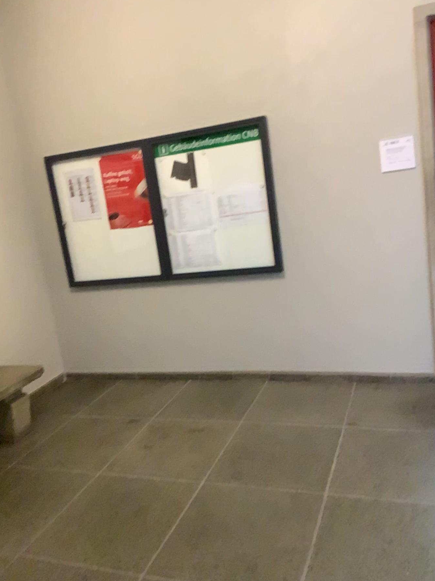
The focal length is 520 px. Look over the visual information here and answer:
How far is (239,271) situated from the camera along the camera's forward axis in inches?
158

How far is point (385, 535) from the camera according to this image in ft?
7.43

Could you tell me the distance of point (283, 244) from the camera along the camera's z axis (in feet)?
12.6

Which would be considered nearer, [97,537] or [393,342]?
[97,537]

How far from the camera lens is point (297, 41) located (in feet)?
11.4

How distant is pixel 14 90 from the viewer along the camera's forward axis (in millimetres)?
4296

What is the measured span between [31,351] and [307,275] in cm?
247

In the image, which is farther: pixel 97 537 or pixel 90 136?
pixel 90 136

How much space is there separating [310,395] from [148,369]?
1.49 meters

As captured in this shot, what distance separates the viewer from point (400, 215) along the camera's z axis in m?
3.50

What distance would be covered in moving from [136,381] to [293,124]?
8.02 feet

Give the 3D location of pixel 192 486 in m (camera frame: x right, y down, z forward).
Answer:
(-0.13, 1.06, 2.83)

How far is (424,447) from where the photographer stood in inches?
113

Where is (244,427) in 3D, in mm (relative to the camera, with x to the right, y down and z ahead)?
(175, 896, 3396)

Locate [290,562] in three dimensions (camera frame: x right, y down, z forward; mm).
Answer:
(308, 1144, 2200)

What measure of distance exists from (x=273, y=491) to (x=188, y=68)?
2927mm

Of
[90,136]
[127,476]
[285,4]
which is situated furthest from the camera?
[90,136]

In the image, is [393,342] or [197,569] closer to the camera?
[197,569]

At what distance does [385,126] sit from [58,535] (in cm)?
309

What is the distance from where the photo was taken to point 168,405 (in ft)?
12.8

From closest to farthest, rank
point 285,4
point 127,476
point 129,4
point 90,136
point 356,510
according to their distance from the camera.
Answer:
point 356,510 < point 127,476 < point 285,4 < point 129,4 < point 90,136

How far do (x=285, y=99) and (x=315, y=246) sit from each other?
3.45 ft

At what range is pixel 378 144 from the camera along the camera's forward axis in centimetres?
345
